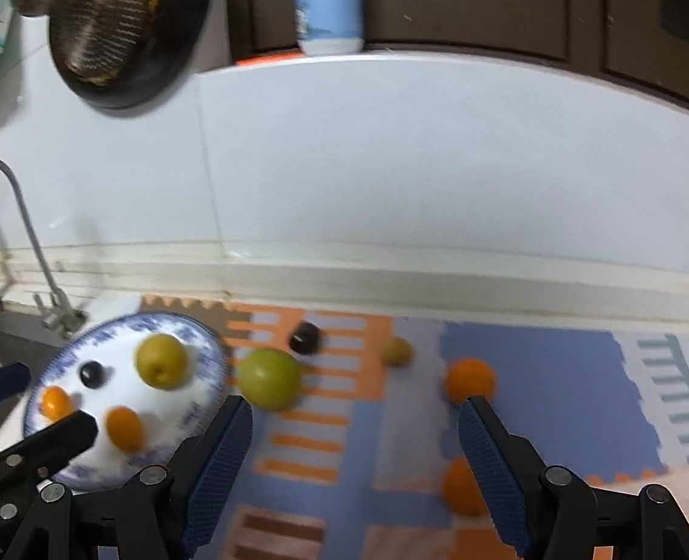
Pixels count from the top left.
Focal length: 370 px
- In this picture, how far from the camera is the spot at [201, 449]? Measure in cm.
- 8.4 centimeters
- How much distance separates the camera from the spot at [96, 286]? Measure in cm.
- 45.0 centimeters
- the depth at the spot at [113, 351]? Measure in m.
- 0.329 meters
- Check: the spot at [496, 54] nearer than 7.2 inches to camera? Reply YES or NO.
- NO
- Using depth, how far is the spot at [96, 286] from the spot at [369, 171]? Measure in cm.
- 40.9 centimeters
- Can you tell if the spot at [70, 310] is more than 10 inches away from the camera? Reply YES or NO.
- YES
